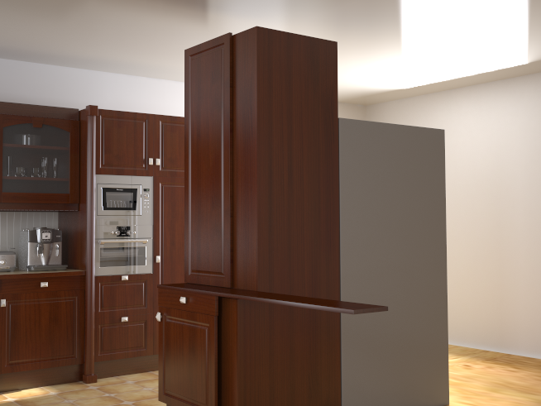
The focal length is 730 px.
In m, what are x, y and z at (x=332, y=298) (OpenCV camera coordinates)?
(0.35, 0.54, 4.10)

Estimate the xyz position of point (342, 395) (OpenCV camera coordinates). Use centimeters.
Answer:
(41, 108, 412)

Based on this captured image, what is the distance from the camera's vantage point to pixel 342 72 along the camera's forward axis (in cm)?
623

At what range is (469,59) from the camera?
18.9ft

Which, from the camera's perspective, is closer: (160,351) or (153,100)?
(160,351)

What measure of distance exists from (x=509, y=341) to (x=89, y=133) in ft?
13.2

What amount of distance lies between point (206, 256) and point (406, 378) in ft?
4.69

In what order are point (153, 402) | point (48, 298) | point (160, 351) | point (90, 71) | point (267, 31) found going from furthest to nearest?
point (90, 71), point (48, 298), point (153, 402), point (160, 351), point (267, 31)

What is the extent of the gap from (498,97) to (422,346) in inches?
118

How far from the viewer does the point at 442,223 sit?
466cm

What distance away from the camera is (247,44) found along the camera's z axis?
3.90 meters

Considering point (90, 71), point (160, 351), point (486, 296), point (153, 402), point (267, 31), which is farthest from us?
point (486, 296)

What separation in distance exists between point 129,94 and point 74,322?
6.70 ft

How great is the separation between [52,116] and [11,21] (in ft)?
3.10

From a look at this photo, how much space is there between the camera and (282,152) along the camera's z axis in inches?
154

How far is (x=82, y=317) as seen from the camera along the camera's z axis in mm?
5429

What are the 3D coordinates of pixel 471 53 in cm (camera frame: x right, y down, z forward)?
(154, -115, 554)

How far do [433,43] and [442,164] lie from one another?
1.06 meters

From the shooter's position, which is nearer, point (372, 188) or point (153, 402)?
point (372, 188)

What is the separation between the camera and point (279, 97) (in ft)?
12.8

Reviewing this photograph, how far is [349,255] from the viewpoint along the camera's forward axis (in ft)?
13.7

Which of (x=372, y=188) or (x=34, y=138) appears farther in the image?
(x=34, y=138)

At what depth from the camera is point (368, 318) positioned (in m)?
4.26
